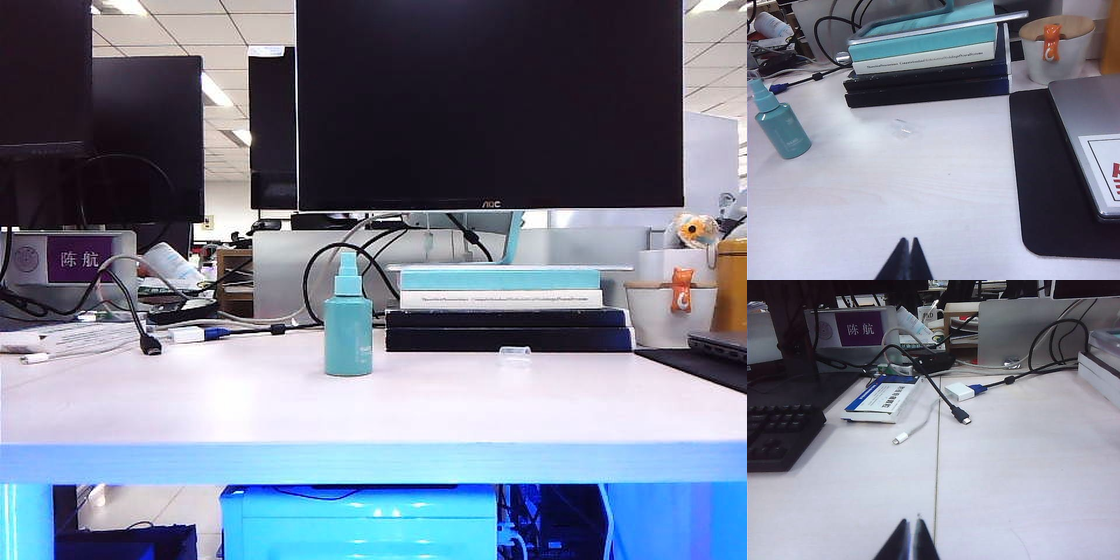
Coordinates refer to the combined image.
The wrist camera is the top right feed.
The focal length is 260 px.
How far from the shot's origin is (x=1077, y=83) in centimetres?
35.5

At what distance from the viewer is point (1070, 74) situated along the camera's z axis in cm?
40.3

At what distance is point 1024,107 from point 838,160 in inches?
10.57

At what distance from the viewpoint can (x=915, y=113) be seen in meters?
0.430

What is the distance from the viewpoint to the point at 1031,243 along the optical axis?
0.215 meters

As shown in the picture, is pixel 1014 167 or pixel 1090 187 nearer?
pixel 1090 187

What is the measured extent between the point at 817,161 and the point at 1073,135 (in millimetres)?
326

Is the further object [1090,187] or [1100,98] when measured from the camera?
[1100,98]

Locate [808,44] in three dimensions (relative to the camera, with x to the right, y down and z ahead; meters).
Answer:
(-0.374, -0.275, 0.776)

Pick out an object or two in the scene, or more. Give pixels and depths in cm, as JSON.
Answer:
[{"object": "black mat", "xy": [1038, 176], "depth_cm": 26.9}]

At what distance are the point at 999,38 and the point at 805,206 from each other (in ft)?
1.370

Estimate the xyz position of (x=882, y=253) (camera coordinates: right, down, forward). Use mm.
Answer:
(-48, 102, 236)

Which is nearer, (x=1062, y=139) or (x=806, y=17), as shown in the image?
(x=1062, y=139)

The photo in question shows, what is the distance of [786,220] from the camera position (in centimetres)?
29.1

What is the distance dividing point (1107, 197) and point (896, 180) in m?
0.207

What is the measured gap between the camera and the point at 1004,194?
263mm

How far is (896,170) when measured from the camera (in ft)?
1.061

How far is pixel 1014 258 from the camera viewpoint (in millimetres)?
210
